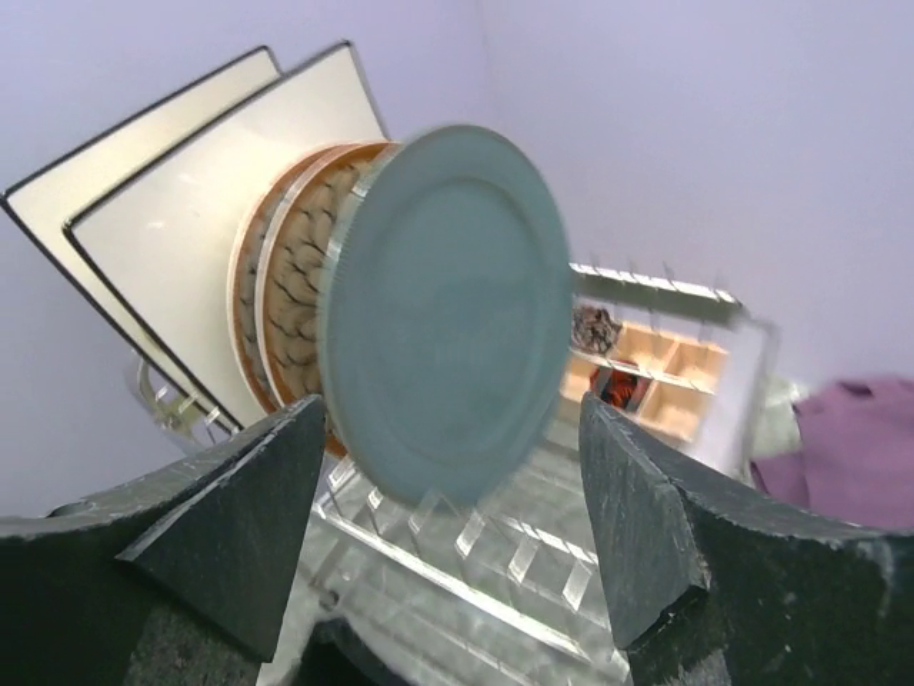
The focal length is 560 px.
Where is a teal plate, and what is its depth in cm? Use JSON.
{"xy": [446, 300], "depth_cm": 32.4}
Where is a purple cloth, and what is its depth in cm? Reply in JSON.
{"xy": [851, 472], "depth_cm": 60.8}
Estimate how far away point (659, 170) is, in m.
0.70
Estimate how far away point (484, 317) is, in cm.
35.2
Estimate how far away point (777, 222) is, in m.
0.64
